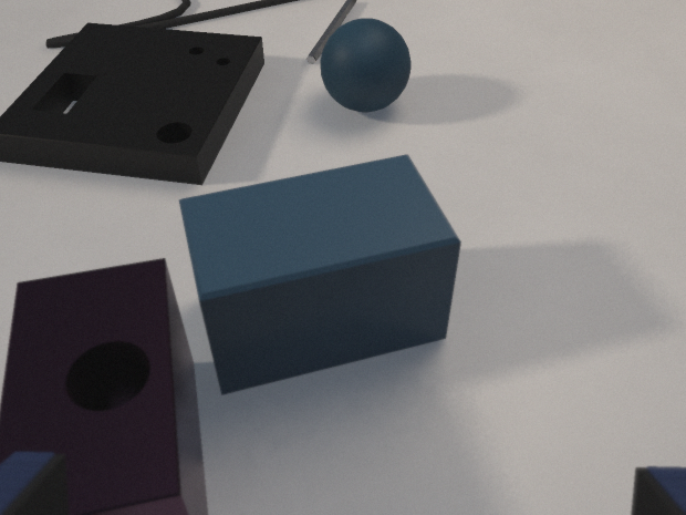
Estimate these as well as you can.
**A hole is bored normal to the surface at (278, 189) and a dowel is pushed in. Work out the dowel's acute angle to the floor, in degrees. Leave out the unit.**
90

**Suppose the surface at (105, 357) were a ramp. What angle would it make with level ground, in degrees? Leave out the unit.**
90

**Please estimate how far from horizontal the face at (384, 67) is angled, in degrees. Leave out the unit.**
64

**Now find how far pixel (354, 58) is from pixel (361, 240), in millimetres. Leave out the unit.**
131

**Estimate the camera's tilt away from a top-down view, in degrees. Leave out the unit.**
44

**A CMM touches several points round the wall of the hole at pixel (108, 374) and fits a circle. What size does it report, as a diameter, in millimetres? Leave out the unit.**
20

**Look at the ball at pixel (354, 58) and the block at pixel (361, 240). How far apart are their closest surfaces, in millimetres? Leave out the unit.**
82

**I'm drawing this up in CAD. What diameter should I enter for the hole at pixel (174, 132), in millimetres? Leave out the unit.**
15

